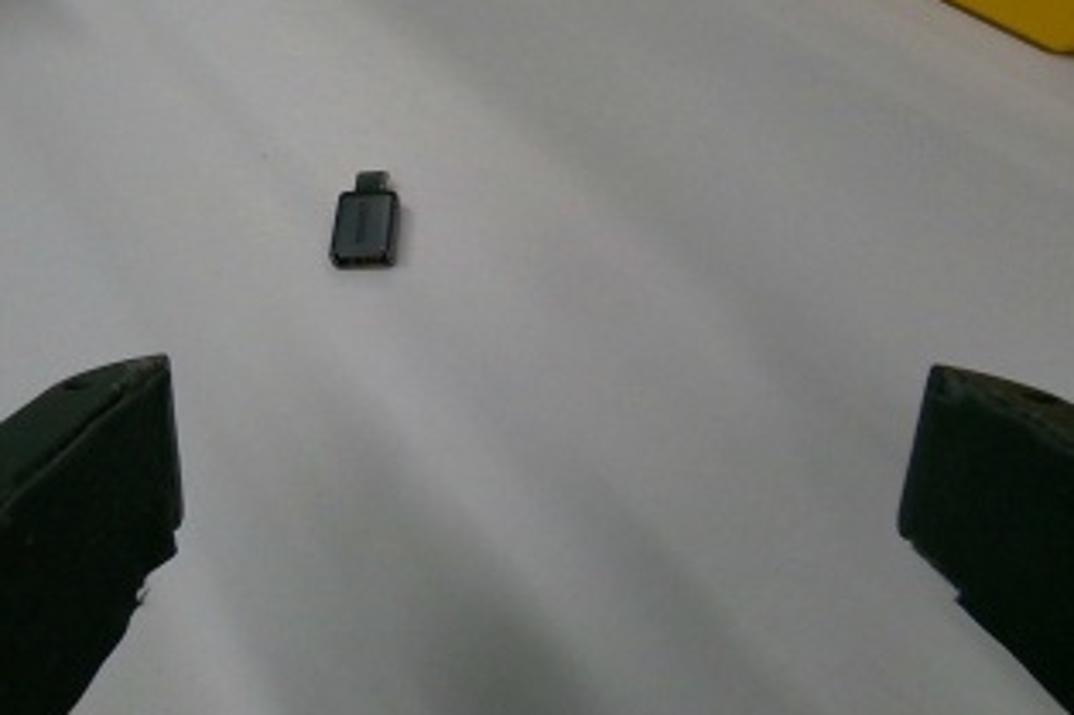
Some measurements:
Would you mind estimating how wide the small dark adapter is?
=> 0.6 in.
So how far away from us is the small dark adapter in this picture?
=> 6.9 in.
